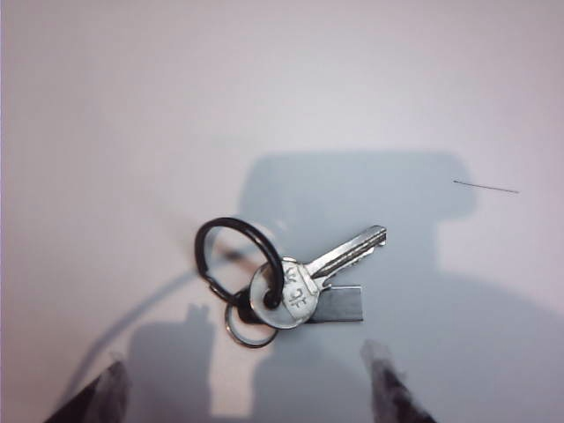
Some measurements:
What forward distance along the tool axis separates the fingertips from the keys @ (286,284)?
around 4.1 cm
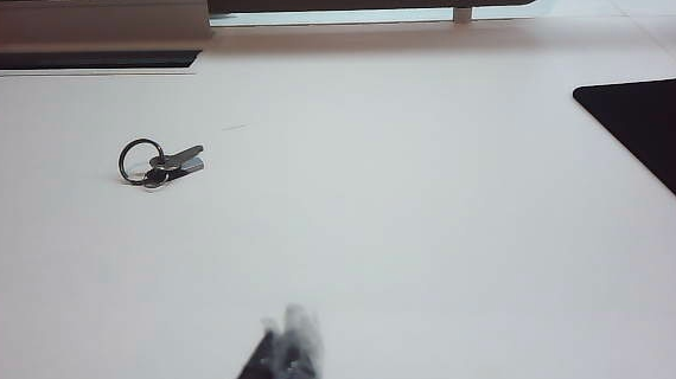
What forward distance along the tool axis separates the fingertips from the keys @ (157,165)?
around 27.8 cm
